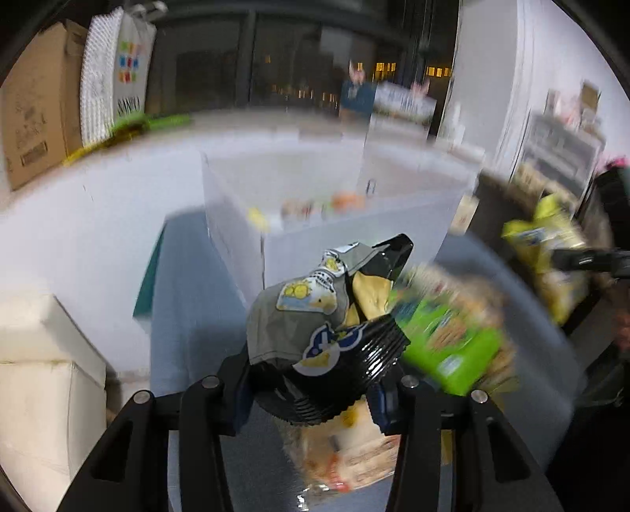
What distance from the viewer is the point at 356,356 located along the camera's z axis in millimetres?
79

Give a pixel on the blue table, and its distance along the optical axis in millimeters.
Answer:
[189, 315], 230 millimeters

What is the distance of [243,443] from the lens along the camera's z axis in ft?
0.484

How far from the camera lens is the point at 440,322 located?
0.187m

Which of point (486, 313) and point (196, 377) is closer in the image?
point (196, 377)

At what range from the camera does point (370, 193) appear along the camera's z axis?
42.3 centimetres

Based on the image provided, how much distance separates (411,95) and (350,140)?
0.536 m

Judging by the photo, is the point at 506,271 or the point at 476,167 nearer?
the point at 506,271

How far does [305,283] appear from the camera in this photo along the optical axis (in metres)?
0.101

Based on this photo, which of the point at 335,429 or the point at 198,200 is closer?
the point at 335,429

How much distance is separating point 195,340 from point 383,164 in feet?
1.252

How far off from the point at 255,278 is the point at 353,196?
0.323 metres

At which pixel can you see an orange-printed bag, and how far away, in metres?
(347,457), 0.131 metres

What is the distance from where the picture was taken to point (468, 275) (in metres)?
0.340

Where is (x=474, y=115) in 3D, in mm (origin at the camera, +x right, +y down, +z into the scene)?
(593, -567, 584)

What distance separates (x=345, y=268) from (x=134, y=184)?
1.328ft

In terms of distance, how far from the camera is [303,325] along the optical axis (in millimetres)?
89

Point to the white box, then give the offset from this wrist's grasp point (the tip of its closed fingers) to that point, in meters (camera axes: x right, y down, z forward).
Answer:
(315, 221), offset (0.004, -0.069, 0.029)

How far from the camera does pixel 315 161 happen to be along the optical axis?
361 mm

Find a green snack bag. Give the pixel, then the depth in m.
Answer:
[453, 347], 0.160 m

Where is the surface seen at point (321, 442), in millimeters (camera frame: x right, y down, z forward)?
(8, 117, 138)
